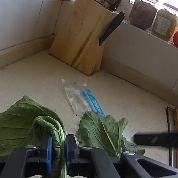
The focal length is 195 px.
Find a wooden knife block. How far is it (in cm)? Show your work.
Position in the image: (81, 40)
Edge pixels: (64, 21), (103, 43)
Size in pixels = sqrt((103 - 64)**2 + (43 - 21)**2) = 45 px
True size ~ 13.0 cm
Distance from the camera = focal length * true size / size in pixels = 195 * 13.0 / 45 = 56.3 cm
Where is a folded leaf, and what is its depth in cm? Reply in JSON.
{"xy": [19, 128], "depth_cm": 17.0}
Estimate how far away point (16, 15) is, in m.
0.436
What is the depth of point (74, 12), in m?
0.515
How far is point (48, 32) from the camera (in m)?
0.637
